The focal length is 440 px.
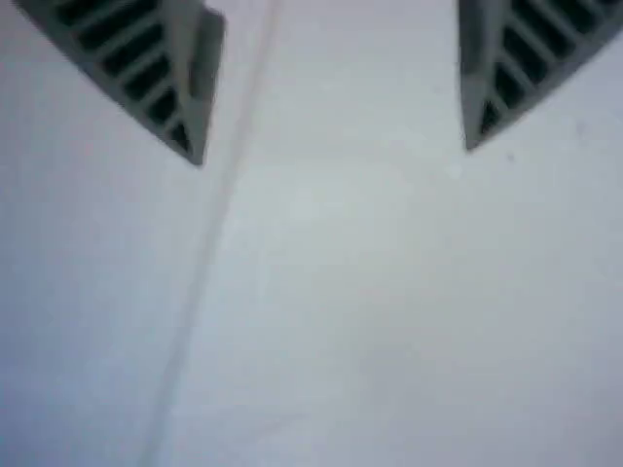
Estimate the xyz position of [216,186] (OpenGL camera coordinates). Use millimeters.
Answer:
(-32, 16, -168)

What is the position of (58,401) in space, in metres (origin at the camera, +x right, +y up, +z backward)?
(-0.102, -0.073, -0.188)

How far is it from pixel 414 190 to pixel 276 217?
0.174ft

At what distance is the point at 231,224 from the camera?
171 mm

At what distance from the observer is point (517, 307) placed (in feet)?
0.577

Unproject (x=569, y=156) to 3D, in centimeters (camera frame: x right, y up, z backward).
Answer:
(9.9, 2.6, -16.3)

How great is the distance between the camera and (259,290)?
0.176 m

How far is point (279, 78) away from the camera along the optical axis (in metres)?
0.159

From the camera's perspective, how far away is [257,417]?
0.188 metres

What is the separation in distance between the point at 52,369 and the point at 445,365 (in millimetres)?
162

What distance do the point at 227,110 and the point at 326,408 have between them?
0.127 m

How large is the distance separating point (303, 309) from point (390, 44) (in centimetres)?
10.4

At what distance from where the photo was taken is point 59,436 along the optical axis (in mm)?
191

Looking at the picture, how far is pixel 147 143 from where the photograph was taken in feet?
0.541

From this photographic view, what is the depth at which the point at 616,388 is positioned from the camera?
182 mm

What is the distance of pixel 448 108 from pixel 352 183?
0.043 metres

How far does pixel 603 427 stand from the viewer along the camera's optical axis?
186 mm

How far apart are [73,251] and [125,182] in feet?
0.115
